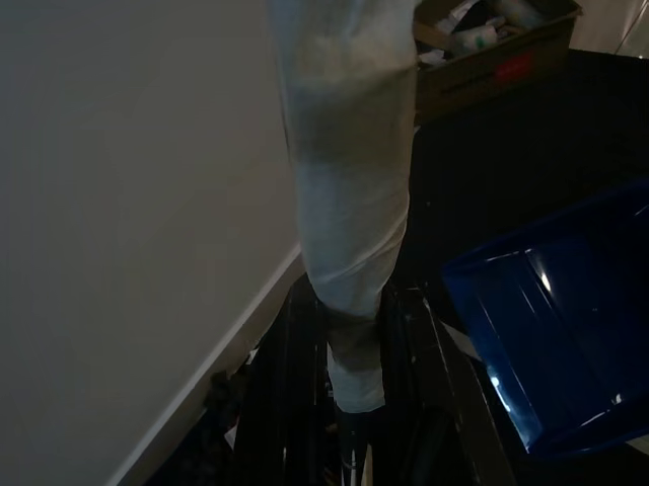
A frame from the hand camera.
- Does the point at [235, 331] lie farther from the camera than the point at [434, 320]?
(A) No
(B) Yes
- B
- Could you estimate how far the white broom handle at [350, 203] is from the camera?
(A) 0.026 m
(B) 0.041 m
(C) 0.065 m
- C
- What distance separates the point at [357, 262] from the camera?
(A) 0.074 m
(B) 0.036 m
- A
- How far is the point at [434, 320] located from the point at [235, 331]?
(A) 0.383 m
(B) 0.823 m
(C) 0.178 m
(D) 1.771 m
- B
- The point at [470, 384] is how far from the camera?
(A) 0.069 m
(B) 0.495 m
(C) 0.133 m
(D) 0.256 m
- A
